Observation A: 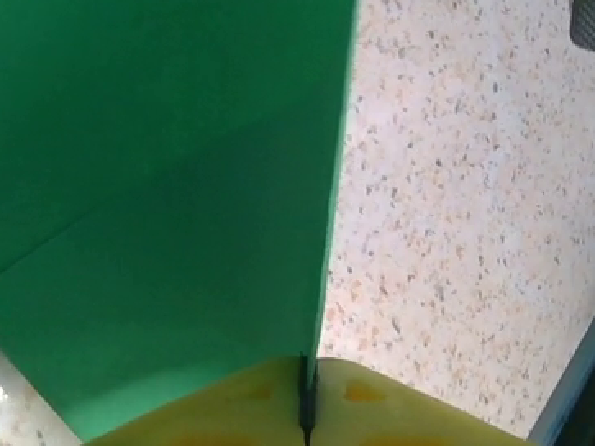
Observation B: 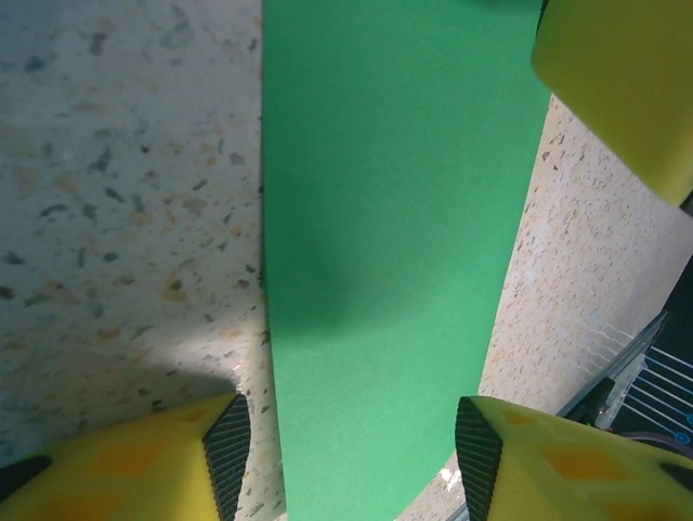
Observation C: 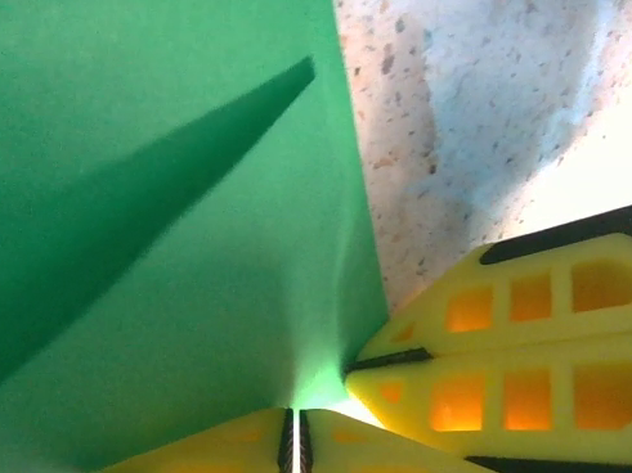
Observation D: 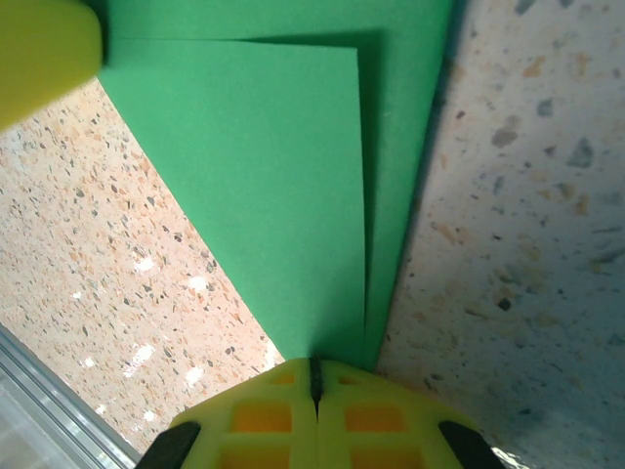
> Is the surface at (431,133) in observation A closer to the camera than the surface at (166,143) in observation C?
no
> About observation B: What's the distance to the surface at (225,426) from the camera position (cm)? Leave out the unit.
8
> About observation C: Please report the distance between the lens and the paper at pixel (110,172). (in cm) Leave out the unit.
6
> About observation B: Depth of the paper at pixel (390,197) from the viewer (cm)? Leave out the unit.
10
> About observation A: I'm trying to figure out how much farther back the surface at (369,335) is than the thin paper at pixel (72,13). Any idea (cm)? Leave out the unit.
9
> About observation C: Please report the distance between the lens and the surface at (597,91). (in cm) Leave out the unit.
14
